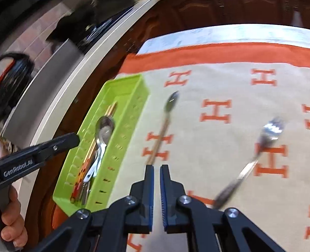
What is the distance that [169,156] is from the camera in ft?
0.76

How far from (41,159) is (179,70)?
0.30 meters

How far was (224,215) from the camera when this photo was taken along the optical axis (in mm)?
65

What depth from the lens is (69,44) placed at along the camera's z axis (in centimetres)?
38.8

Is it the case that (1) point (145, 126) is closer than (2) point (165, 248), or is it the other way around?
(2) point (165, 248)

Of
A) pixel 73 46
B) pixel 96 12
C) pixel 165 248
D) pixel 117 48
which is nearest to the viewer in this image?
pixel 165 248

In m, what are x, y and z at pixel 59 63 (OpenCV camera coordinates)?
(-0.289, -0.190, 0.376)

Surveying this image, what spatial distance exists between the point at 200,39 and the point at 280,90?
0.27 m

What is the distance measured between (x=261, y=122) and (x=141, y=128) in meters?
0.21

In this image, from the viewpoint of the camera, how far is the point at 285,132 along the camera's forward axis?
160mm

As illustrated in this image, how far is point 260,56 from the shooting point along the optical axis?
0.24 meters

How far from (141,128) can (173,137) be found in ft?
0.23

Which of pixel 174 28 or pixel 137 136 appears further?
pixel 174 28

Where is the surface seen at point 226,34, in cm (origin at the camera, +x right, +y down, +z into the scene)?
(19.5, -25.1, 33.4)

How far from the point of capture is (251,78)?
0.747 ft

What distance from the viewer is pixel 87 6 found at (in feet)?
1.57

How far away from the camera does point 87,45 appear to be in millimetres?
502
